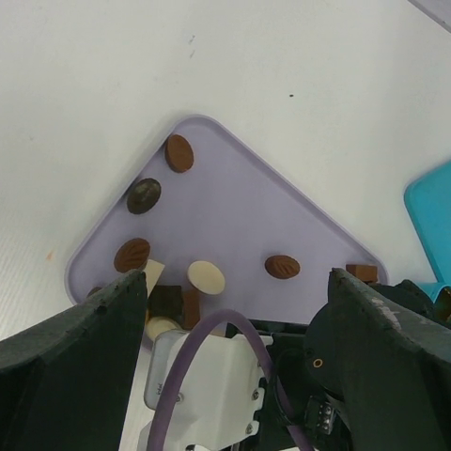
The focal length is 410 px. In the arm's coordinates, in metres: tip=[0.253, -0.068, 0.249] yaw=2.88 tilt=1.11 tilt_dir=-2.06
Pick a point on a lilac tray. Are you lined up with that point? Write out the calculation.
Lilac tray: at (230, 216)
Where the gripper would land, going straight down: (125, 291)
Offset right in the picture ≈ 0.101 m
Offset up in the picture ≈ 0.076 m
Picture right, in the arm's axes = (cos(yaw), sin(yaw)) = (cos(2.88), sin(2.88)) = (-0.966, 0.259)
Picture up, in the arm's axes = (-sin(yaw), cos(yaw)) = (-0.259, -0.966)
Move = offset right · picture right + offset up · picture up = 0.101 · (-0.966, 0.259) + 0.076 · (-0.259, -0.966) = (-0.117, -0.047) m
Goal = tip + move = (0.253, -0.068) + (-0.117, -0.047) = (0.136, -0.115) m
Length of the move = √((-0.117)² + (-0.047)²) = 0.126 m
Lined up (within 0.02 m)? 0.126 ≥ 0.02, so no
